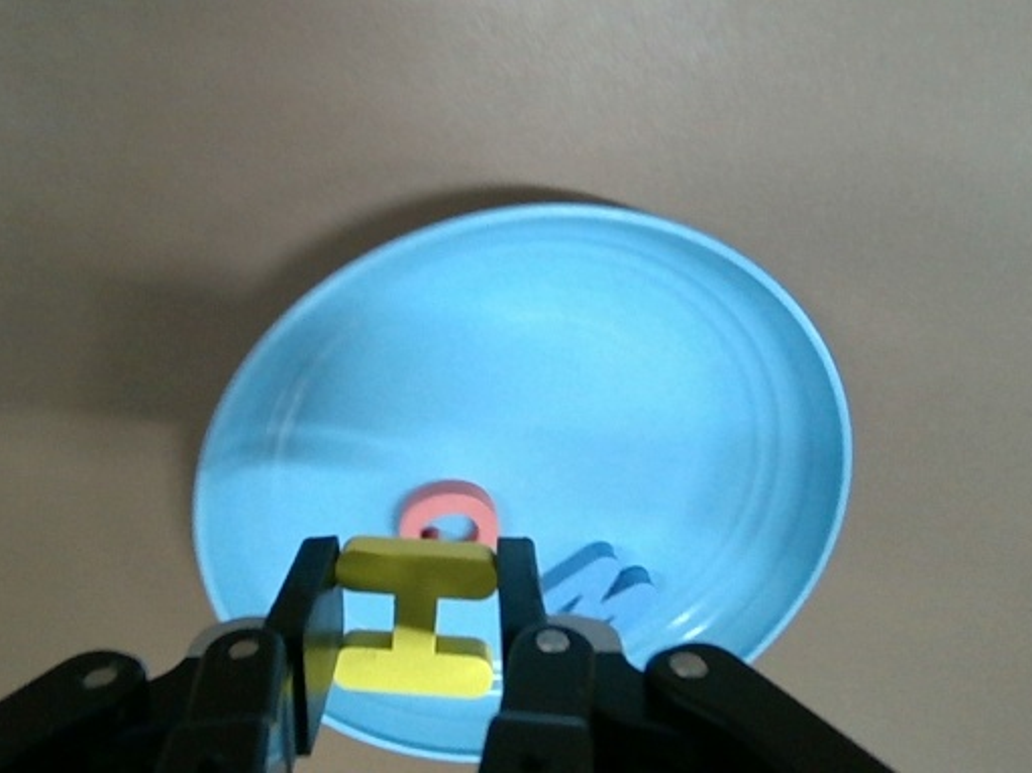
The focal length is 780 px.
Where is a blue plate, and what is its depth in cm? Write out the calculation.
Location: (588, 360)
Opposite edges: (229, 390), (849, 462)
Span in pixels = √((849 - 229)² + (462 - 390)²) = 624 px
Real span ≈ 18.4 cm
Depth = focal length × real span / span in pixels = 780 × 18.4 / 624 = 23.0 cm
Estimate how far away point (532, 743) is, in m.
0.088
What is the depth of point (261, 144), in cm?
20.9
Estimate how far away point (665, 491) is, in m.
0.261
